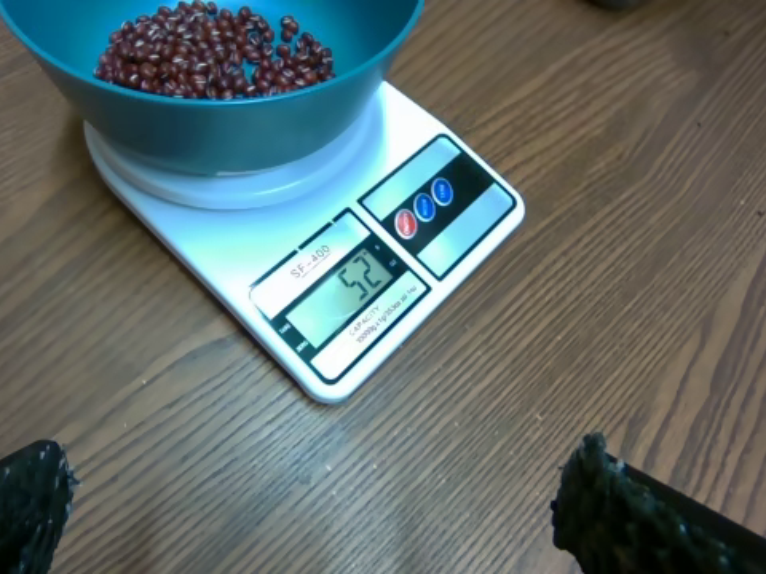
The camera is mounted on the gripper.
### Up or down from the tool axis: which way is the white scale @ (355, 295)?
Down.

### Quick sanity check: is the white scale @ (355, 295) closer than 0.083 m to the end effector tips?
No.

